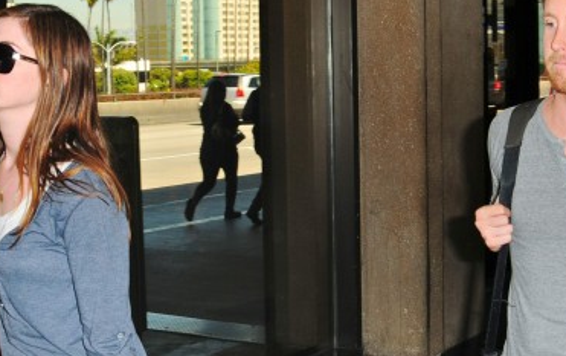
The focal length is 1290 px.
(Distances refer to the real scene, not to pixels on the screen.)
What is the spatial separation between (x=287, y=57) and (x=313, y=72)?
0.60 ft

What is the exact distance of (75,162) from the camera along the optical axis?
260 cm

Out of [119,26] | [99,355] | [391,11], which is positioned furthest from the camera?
[391,11]

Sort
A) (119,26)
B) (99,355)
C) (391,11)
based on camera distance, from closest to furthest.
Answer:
1. (99,355)
2. (119,26)
3. (391,11)

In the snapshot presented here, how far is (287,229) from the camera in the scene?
6.85 meters

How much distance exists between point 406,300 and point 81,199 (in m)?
4.58

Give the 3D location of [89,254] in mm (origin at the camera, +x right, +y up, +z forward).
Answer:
(-371, -146, 2494)

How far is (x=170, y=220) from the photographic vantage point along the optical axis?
19.6 feet

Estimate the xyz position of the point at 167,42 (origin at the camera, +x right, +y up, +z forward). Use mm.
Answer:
(-528, 619, 5919)

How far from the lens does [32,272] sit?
100 inches

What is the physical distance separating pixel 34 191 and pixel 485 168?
233 inches

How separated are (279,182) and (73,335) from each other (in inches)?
168

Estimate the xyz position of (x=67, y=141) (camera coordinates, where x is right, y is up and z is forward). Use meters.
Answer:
(-0.44, 0.07, 2.66)

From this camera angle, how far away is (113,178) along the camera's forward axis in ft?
8.61

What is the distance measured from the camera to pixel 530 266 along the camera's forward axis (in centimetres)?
299

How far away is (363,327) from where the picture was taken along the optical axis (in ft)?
23.4

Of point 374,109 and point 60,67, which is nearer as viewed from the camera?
point 60,67

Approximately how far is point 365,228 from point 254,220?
0.70 m

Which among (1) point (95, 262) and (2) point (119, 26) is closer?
(1) point (95, 262)

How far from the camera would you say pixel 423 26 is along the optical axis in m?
6.75

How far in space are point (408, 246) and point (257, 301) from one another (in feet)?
2.83

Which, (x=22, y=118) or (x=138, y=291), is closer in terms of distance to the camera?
(x=22, y=118)

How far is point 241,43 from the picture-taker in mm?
6511
